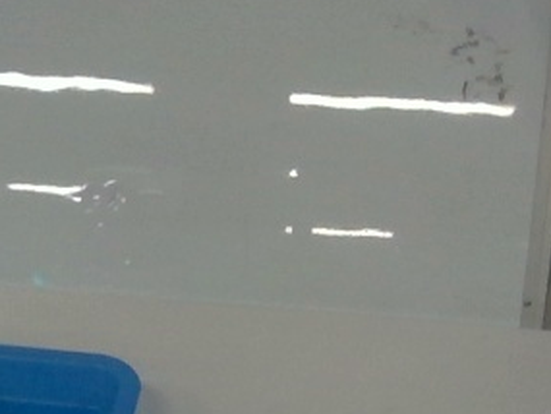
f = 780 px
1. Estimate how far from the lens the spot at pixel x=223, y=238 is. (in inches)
26.1 inches, roughly.
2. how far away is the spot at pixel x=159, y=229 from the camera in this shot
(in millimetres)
661 millimetres from the camera.
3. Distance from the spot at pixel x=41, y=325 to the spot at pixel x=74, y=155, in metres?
~0.151 metres
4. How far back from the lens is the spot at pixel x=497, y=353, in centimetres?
Close to 61.2 centimetres.
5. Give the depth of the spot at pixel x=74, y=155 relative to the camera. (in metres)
It's roughly 0.656 metres from the lens.
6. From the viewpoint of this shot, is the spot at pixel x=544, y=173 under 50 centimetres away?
no
